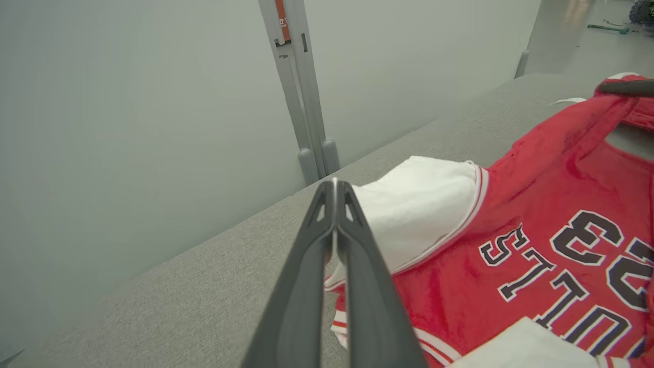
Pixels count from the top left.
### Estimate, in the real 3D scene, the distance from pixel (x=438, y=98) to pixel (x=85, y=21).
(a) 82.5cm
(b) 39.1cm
(a)

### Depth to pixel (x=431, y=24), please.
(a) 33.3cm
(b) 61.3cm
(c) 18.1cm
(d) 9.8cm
(b)

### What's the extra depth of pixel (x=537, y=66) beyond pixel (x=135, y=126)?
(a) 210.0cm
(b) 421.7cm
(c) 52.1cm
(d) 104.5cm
(c)

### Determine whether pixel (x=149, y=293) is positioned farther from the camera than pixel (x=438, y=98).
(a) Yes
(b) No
(b)

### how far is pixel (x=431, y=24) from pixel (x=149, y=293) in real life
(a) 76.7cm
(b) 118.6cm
(a)

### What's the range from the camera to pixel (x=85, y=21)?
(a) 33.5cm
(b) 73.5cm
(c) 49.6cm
(a)

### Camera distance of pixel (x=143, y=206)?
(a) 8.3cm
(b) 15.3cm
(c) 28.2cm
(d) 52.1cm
(d)

